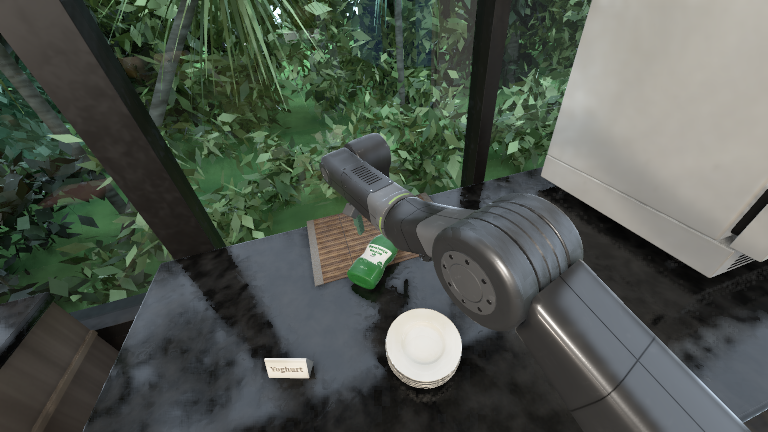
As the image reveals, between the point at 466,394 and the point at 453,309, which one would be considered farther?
the point at 453,309

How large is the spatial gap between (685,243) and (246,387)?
0.959m

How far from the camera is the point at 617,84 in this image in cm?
66.2

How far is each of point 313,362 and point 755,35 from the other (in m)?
0.946

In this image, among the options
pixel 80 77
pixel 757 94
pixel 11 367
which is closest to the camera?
pixel 757 94

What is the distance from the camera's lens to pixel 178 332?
0.626 meters

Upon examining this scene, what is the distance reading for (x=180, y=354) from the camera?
584 mm

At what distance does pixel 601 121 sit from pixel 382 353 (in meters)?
0.782

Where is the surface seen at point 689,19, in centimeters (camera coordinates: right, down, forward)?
(56.9, -36.6, 52.0)

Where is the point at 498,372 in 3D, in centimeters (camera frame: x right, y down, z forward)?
(20.8, 28.4, 50.5)

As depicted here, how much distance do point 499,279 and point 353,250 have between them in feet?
1.990

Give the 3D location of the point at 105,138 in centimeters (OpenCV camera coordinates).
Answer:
(-64.6, -18.0, 64.7)

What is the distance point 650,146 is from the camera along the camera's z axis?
2.064ft

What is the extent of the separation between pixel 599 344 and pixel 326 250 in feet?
2.225

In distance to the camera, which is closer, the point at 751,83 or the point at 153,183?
the point at 751,83

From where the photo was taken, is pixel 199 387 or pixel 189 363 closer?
pixel 199 387

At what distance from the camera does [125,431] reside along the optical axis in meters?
0.480

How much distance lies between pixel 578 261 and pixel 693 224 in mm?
613

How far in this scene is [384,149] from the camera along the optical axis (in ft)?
1.758

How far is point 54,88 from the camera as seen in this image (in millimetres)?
574

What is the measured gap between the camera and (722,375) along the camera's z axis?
472mm

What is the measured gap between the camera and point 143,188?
730mm

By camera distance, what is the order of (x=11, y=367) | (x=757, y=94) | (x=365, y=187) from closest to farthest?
1. (x=365, y=187)
2. (x=757, y=94)
3. (x=11, y=367)
